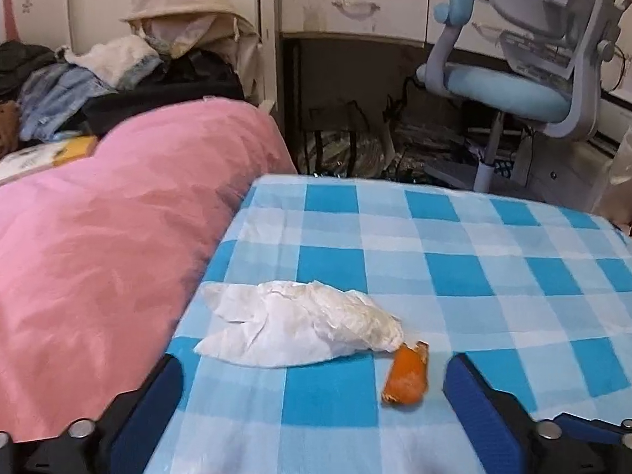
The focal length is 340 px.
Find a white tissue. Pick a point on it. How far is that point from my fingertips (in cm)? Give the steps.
Where the fingertips would meet: at (311, 353), depth: about 13.1 cm
White tissue: at (279, 322), depth: about 22.6 cm
Forward = object depth - fingertip depth = 22.6 - 13.1 = 9.5 cm
Right of the fingertips: about -2.2 cm
Down from the fingertips: about 0.4 cm
Distance = sqrt(forward^2 + right^2 + down^2) = sqrt(9.5^2 + (-2.2)^2 + 0.4^2) = 9.8 cm
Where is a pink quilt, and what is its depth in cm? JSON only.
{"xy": [26, 302], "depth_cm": 17.8}
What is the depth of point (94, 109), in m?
0.49
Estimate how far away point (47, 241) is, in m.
0.22
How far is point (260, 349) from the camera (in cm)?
21.3
